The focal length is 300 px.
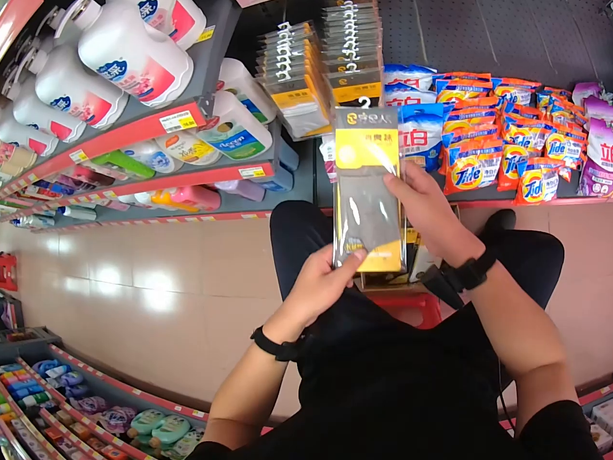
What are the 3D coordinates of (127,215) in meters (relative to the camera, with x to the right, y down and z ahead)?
(-0.955, -0.066, 1.361)

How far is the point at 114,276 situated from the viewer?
1564 millimetres

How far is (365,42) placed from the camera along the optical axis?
1.430 ft

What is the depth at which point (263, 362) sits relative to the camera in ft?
1.236

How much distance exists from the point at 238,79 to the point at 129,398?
5.551ft

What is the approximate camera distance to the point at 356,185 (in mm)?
412

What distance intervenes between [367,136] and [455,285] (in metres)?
0.243

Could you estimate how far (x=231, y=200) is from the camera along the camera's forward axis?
1.052m

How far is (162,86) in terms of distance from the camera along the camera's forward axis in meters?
0.332

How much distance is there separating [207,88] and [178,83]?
0.146 ft

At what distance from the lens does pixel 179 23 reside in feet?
1.077

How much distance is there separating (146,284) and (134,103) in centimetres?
136.1

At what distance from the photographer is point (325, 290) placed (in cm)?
39.6

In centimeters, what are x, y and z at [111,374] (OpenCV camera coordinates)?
(-109.2, 78.7, 122.3)

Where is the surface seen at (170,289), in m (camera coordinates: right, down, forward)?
(-0.789, 0.341, 1.551)

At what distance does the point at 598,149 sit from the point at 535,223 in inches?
17.21

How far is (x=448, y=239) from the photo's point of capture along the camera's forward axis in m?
0.335
